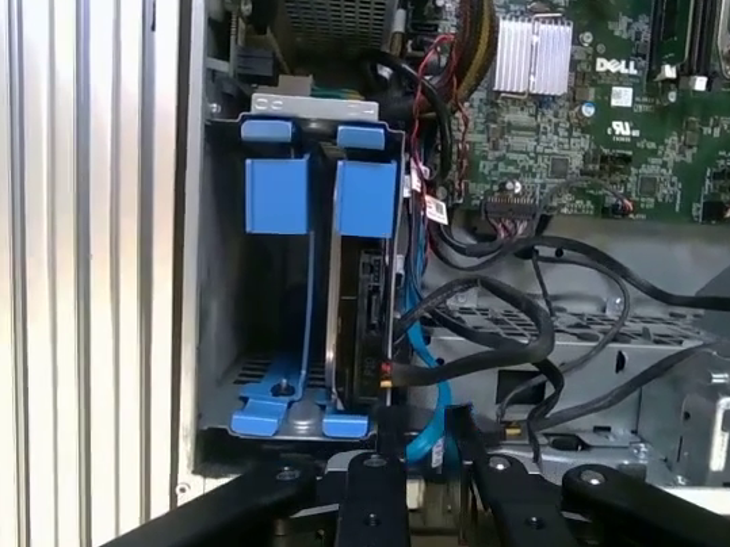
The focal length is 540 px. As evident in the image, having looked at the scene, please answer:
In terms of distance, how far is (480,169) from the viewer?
323 mm

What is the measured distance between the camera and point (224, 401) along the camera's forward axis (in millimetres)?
211

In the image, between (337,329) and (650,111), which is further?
(650,111)

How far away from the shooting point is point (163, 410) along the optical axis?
0.353 metres

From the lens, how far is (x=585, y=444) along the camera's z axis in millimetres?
248

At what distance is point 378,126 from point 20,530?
35.9 cm

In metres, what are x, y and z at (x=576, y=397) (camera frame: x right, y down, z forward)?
(0.102, 0.060, 0.257)

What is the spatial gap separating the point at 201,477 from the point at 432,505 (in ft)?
0.264

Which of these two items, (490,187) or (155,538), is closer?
(155,538)

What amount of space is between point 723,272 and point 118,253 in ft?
1.176

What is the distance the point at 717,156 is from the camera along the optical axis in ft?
1.081

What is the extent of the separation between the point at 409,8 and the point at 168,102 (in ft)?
0.521

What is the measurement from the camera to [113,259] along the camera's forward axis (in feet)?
1.126

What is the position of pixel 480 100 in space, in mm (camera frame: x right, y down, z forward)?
(69, -104, 317)

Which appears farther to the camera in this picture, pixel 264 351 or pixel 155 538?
pixel 264 351

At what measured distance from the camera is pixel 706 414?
204mm

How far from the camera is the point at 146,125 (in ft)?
1.104

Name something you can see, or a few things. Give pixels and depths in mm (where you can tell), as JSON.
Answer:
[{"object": "blue cable", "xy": [444, 396]}, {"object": "disk", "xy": [359, 318], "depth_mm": 199}]
